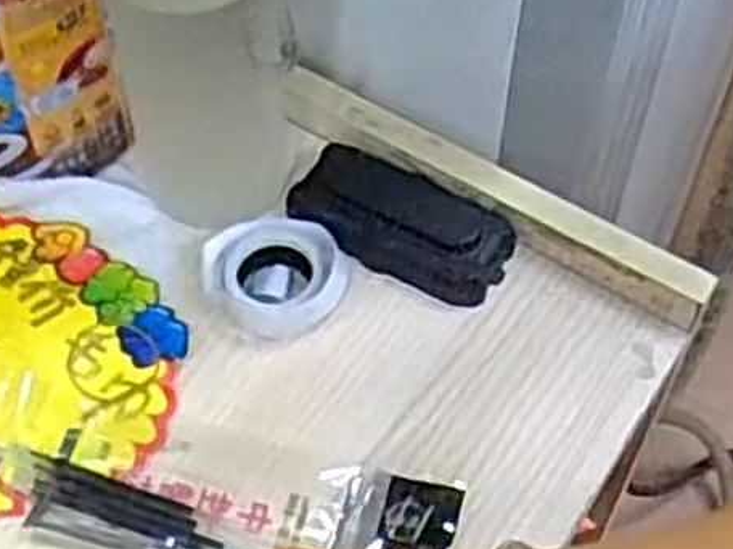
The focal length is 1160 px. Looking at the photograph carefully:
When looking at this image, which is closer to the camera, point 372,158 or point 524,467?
point 524,467

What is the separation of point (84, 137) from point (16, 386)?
0.125m

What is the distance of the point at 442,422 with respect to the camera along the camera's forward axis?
517 mm

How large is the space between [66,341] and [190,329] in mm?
55

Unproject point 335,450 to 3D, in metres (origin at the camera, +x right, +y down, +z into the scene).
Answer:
(-0.013, 0.076, 0.508)

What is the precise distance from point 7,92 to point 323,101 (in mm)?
157

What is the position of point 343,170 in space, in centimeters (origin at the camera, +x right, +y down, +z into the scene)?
(-1.1, -5.1, 56.5)

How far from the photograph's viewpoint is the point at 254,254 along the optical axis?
0.547 metres

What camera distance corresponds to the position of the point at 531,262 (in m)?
0.569

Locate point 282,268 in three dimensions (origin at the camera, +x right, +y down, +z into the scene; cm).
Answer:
(-3.9, -0.3, 55.0)

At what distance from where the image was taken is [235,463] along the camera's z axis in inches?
19.84

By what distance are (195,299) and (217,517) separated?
10.7 cm

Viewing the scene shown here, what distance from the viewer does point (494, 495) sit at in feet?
1.629

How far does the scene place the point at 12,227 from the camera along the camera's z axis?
56.1cm

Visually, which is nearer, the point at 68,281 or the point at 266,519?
the point at 266,519

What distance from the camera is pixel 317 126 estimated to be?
0.606 metres

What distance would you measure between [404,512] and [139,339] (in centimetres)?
14.4

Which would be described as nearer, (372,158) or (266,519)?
(266,519)

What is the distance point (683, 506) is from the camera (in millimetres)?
1200

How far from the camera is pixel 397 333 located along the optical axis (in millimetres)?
545

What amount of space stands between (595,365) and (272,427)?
15.0 cm
